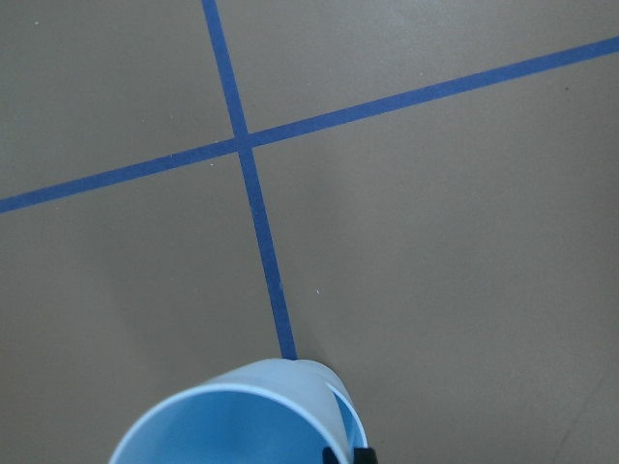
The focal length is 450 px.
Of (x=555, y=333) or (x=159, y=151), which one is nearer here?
(x=555, y=333)

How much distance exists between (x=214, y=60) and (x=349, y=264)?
17.3cm

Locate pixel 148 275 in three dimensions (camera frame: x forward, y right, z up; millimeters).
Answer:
(310, -110, -30)

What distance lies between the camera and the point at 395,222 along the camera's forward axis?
29.8cm

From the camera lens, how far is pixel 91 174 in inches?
12.60

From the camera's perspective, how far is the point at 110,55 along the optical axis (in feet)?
1.07

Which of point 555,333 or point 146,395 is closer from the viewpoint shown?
point 555,333

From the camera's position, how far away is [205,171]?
1.026 feet

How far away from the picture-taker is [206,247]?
308 mm

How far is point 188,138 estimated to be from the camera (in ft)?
1.04

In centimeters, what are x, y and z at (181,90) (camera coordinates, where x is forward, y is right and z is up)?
(31.9, -9.0, 10.1)

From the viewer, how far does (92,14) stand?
1.085 feet

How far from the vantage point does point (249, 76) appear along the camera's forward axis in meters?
0.32

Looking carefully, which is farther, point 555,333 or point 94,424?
point 94,424

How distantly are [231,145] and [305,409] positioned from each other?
199mm

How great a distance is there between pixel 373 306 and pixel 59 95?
27.3cm

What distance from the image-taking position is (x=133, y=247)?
313 mm

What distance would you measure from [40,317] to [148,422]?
18.9 cm

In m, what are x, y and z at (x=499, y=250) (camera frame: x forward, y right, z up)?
(0.290, 0.124, -0.012)

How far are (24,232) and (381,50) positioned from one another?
28.4cm

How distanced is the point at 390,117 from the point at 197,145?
135 mm
